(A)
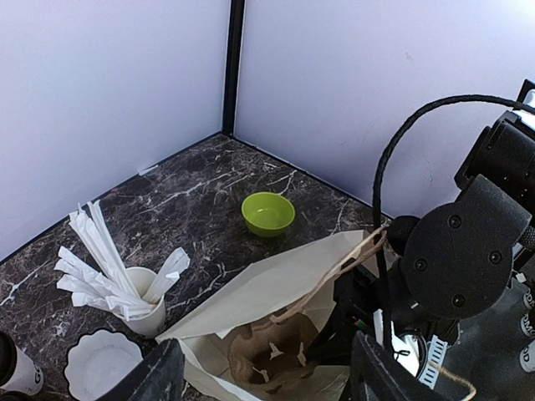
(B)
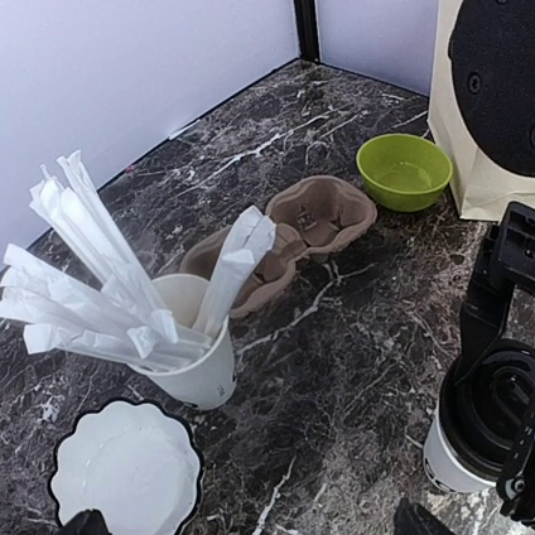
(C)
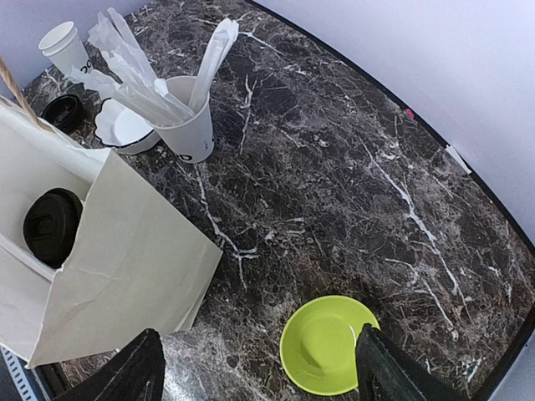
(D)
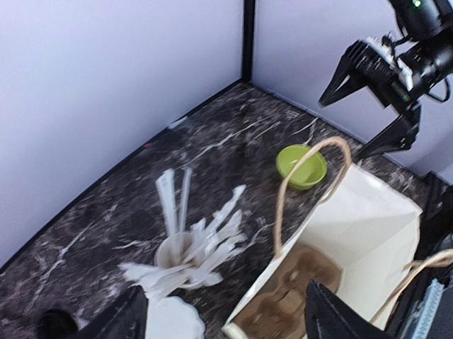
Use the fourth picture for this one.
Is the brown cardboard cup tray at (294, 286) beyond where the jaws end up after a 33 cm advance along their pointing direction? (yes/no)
No.

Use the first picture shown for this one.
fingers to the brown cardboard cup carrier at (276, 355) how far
Roughly 25.9 cm.

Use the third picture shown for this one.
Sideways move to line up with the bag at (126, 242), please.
Left 7.2 cm.

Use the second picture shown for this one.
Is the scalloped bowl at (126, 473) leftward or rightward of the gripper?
Left.

